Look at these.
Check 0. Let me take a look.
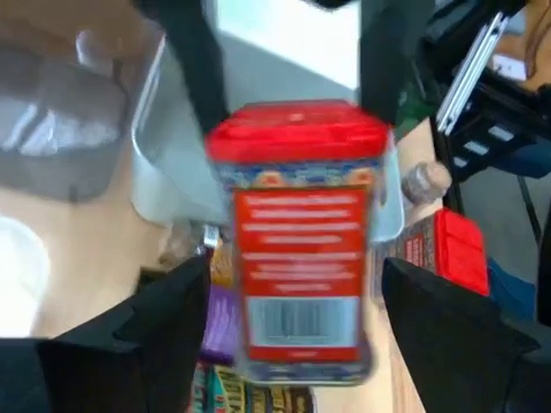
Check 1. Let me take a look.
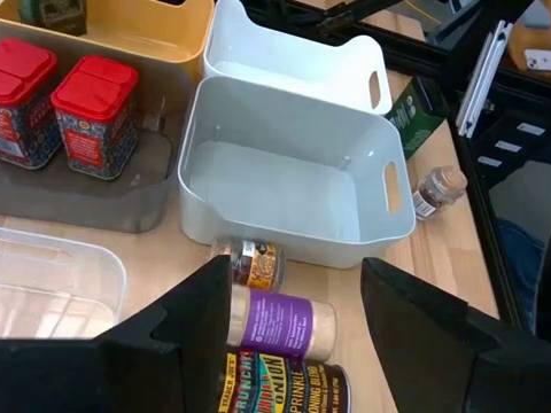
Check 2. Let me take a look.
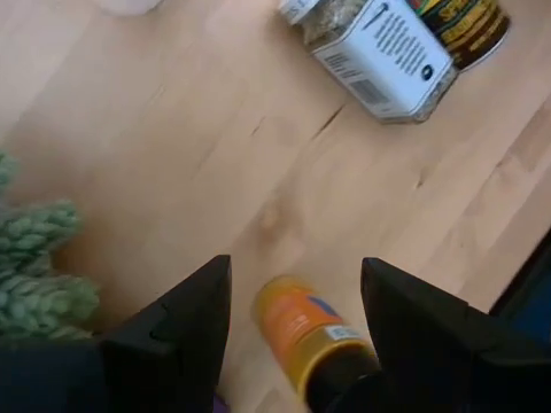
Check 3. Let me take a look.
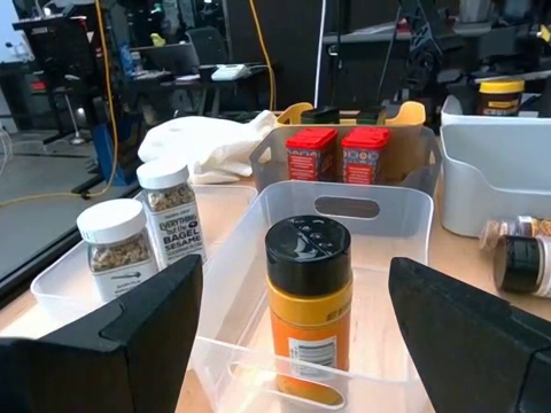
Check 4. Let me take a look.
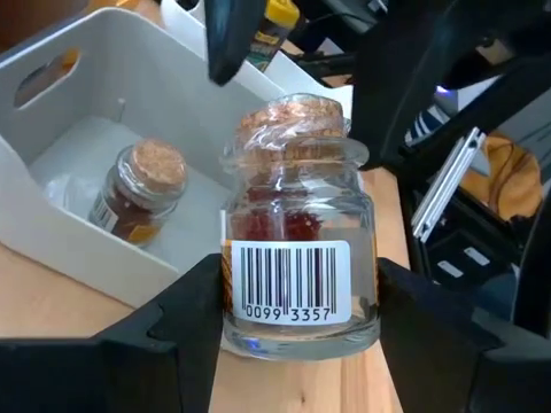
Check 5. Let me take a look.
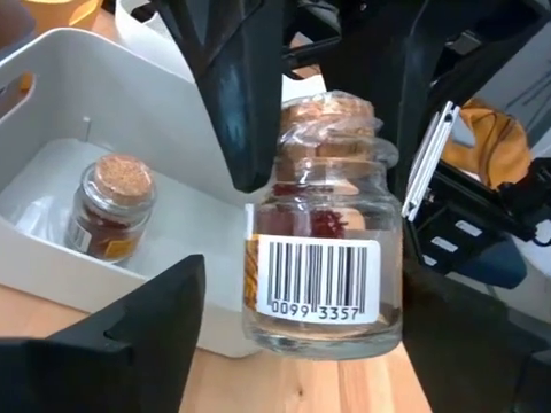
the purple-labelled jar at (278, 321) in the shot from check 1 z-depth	262 mm
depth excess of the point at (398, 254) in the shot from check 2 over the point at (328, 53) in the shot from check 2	76 mm
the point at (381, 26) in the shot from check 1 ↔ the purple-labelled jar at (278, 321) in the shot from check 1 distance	546 mm
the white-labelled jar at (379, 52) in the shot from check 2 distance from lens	208 mm
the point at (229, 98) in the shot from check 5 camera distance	88 mm
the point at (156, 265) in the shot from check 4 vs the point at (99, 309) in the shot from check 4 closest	the point at (156, 265) in the shot from check 4
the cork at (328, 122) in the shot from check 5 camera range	84 mm
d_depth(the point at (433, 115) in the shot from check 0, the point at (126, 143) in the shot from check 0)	235 mm
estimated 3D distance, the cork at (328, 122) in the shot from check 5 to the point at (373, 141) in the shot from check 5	12 mm
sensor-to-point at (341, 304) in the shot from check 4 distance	78 mm
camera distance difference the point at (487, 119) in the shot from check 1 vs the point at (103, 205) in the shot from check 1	369 mm
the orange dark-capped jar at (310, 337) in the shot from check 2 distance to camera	198 mm
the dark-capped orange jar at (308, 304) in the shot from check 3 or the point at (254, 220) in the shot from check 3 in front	the dark-capped orange jar at (308, 304) in the shot from check 3
